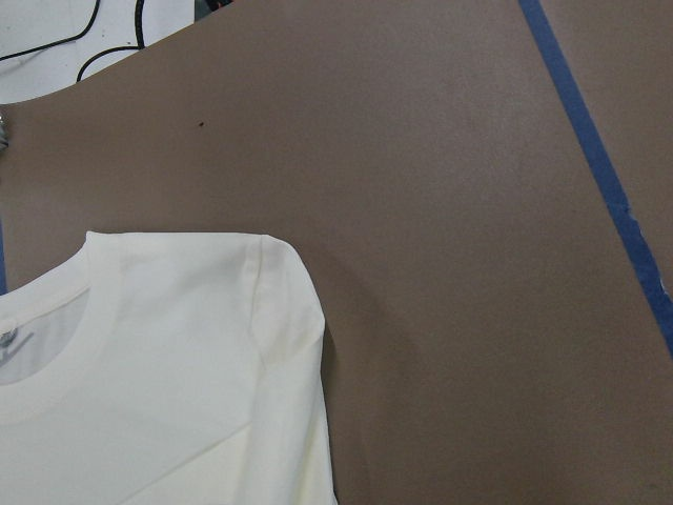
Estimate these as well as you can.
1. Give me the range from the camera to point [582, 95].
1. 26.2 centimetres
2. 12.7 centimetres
1
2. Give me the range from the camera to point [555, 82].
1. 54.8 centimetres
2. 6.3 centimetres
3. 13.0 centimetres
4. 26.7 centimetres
4
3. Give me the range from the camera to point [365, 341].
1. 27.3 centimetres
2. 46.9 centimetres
1
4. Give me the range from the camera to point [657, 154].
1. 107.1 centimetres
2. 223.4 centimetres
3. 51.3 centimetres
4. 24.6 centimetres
4
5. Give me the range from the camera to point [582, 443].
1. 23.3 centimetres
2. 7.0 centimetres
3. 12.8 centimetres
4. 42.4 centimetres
1
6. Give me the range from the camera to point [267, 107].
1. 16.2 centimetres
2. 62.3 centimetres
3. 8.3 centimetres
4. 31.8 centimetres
4
